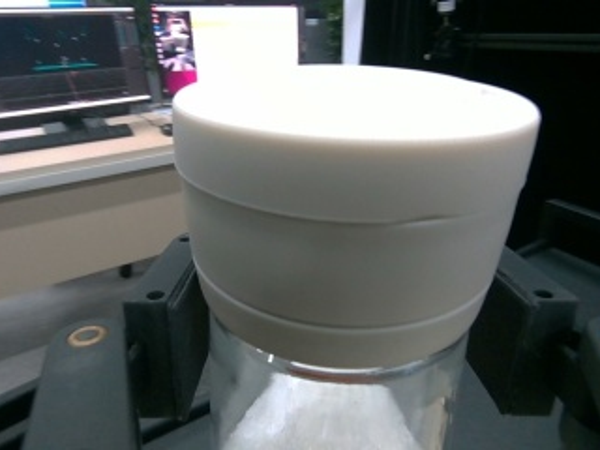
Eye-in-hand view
Seen from the camera, pixel (379, 23) lies at a depth of 1.00 m.
The depth of pixel (175, 205) is 1.46 m.
Between pixel (70, 207) and pixel (120, 47), the one that comes first in depth is pixel (70, 207).
Of pixel (158, 364) and pixel (60, 182), the one nearer the lens is pixel (158, 364).
From the viewpoint of this photo, pixel (53, 308) is 1.72 m away.
